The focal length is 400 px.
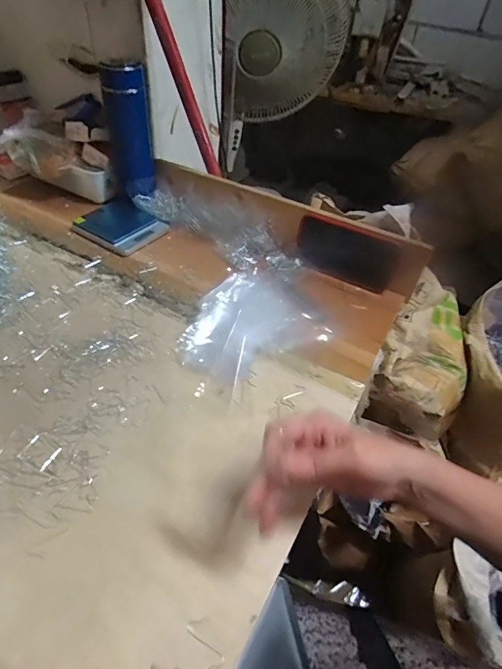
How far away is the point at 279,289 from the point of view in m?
0.572

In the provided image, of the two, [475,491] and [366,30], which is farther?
[366,30]

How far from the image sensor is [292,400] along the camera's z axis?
1.494 feet

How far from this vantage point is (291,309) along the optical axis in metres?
0.543

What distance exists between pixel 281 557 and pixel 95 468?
19.0cm

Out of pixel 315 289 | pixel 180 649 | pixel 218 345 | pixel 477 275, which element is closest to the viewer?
pixel 180 649

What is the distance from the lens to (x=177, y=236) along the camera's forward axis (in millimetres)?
670

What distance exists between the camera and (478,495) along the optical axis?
341 millimetres

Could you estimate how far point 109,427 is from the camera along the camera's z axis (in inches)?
16.25

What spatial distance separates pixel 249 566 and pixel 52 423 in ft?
0.791

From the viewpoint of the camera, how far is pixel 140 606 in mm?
306

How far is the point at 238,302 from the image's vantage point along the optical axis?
21.92 inches

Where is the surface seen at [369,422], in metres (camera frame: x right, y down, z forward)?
(0.227, 0.168, 0.763)

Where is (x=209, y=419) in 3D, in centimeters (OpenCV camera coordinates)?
(-4.5, 9.1, 42.8)

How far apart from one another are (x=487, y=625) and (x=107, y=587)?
0.450 m

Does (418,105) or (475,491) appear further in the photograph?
(418,105)

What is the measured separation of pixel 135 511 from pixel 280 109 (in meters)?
1.067

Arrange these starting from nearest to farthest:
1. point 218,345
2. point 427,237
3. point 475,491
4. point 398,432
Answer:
point 475,491 → point 218,345 → point 398,432 → point 427,237

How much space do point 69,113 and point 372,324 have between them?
0.638 meters

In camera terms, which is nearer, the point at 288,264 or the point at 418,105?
the point at 288,264

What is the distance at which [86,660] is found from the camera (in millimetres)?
282

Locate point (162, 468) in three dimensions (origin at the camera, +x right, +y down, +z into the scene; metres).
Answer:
(-0.085, 0.128, 0.384)

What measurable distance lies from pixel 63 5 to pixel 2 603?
85.7cm
